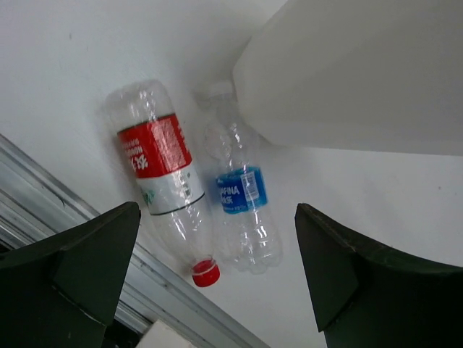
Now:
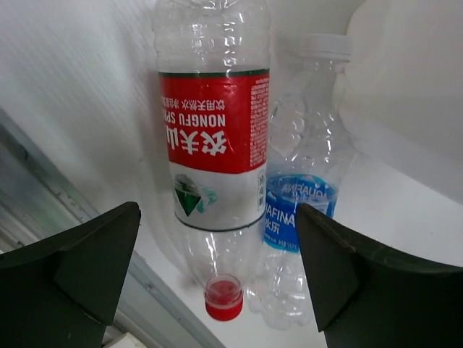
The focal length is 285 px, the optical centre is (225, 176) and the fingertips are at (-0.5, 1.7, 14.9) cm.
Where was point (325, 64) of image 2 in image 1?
[220, 98]
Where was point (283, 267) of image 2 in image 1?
[244, 224]
